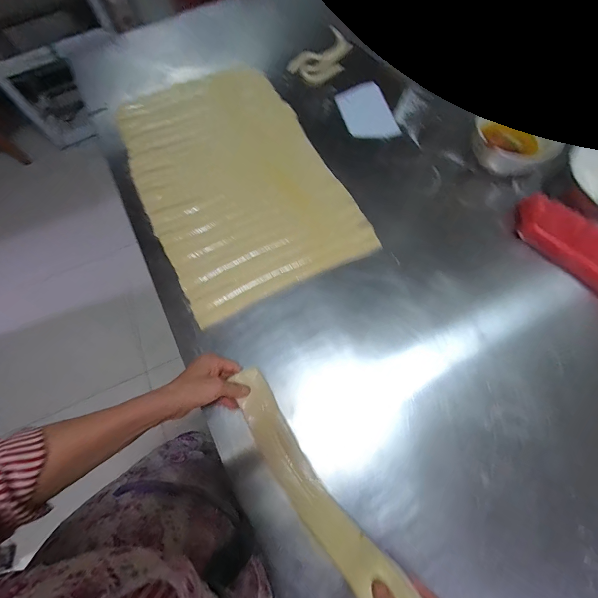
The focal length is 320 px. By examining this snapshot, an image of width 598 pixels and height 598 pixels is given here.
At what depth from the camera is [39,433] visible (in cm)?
32.0

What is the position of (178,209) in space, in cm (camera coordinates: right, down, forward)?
(-23.6, -17.5, 63.0)

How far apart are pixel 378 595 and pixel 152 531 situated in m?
0.252

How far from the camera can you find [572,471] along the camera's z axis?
1.571 feet

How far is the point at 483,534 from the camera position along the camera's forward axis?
454 millimetres

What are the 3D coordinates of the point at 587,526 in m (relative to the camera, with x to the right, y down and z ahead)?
(0.407, 0.321, 0.452)

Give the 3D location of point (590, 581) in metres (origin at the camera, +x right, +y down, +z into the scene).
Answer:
(0.390, 0.378, 0.429)

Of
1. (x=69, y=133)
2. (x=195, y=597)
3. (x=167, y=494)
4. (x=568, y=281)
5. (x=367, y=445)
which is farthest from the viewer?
(x=69, y=133)

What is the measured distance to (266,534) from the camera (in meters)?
0.448

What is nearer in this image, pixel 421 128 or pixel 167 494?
pixel 167 494

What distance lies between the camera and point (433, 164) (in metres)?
0.656

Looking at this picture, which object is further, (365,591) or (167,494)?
(167,494)

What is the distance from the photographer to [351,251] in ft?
1.940

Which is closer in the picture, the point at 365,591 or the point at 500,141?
the point at 365,591

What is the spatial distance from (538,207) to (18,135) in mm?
2509

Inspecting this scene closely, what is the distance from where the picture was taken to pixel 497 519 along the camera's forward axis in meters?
0.460

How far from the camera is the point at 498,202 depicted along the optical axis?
64.4cm

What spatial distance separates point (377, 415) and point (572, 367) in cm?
32.7

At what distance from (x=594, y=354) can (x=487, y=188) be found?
0.353 meters

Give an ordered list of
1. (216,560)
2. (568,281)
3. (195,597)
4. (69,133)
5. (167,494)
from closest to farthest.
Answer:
(195,597) → (216,560) → (167,494) → (568,281) → (69,133)

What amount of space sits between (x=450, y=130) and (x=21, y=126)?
2.292 meters

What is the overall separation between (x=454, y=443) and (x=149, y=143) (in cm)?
80.8

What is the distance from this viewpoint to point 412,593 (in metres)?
0.349
